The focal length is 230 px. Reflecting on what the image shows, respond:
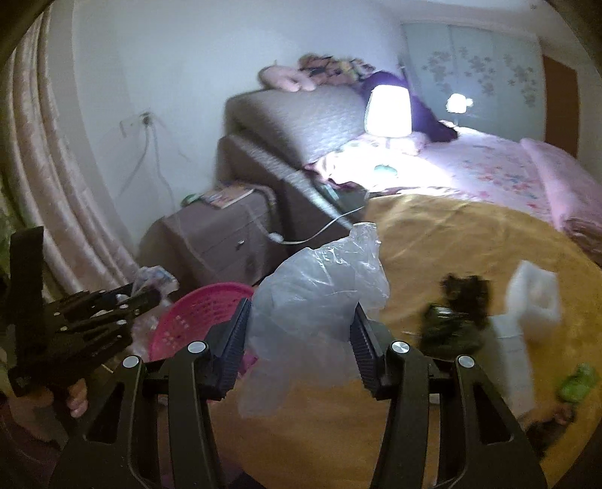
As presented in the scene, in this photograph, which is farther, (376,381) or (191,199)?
(191,199)

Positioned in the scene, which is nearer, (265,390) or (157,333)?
(265,390)

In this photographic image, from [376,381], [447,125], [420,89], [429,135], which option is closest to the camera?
[376,381]

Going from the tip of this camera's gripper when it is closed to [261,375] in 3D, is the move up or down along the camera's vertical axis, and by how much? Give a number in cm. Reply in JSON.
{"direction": "down", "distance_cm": 2.0}

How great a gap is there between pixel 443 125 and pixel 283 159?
1.230 m

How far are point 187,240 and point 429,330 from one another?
0.832 m

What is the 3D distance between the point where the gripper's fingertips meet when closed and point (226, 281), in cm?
90.6

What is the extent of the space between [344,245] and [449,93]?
3.743 m

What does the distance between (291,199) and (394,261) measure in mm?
773

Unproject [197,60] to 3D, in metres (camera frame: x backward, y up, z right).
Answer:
(-0.796, 0.940, -0.512)

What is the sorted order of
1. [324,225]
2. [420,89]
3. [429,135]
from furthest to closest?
[420,89] > [429,135] > [324,225]

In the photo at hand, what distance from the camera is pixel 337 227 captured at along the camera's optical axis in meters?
0.899

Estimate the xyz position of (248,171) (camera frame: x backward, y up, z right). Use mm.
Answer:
(-1078, 374, -250)

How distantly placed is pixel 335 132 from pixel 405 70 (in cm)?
254.3

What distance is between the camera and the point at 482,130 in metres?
2.212

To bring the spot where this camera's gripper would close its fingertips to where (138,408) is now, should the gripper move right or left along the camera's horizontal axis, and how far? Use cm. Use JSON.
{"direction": "left", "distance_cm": 4.8}

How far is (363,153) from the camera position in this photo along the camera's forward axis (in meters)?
1.016

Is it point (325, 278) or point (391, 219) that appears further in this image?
point (391, 219)

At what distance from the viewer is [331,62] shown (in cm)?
129.7

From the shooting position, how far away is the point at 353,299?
10.3cm

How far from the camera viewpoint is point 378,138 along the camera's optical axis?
1150mm

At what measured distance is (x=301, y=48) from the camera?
46.61 inches

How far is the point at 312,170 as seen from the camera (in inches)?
38.08

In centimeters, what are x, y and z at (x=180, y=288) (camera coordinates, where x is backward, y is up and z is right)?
(-114.6, -22.6, -65.6)

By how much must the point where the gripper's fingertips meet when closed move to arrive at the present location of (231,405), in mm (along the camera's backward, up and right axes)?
(-33, -102, -61)

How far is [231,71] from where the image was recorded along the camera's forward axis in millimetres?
954

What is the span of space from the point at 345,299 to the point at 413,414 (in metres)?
0.062
